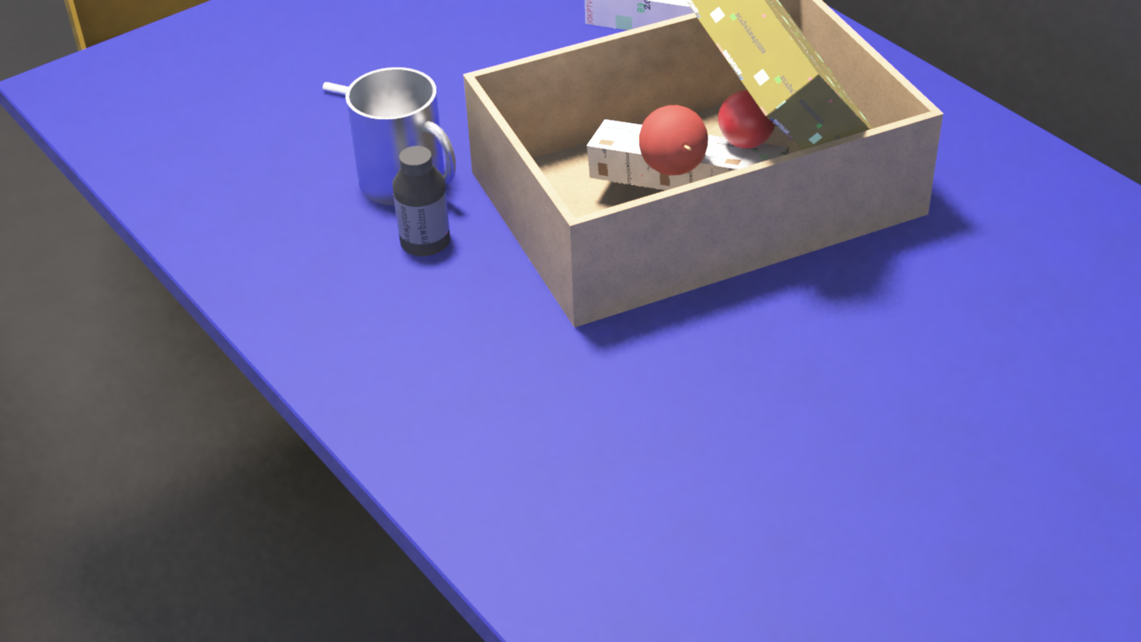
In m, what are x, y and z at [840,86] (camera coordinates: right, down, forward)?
(0.259, -0.225, 1.550)

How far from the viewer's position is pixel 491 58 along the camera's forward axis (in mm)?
1813

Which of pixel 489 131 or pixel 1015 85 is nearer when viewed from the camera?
pixel 489 131

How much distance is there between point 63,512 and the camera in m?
2.355

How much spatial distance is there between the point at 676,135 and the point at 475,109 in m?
0.214

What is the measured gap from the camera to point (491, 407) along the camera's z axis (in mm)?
1407

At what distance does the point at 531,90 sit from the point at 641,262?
25.4cm

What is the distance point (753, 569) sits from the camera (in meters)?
1.267

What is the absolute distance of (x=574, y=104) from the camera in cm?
164.7

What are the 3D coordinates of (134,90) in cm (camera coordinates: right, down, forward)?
(-48.3, -25.6, 178.8)

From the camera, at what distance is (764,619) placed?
1.231m

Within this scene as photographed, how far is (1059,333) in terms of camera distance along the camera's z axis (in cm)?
145.4

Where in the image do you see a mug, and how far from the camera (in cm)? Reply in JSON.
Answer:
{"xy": [395, 132], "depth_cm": 156.1}

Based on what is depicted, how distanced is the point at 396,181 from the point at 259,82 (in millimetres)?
350

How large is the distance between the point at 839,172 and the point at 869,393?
0.722 ft

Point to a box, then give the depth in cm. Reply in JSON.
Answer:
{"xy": [781, 70], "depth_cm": 141.1}

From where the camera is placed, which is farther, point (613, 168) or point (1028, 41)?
point (1028, 41)

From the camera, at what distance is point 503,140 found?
4.968ft

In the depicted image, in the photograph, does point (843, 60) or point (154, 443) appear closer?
point (843, 60)
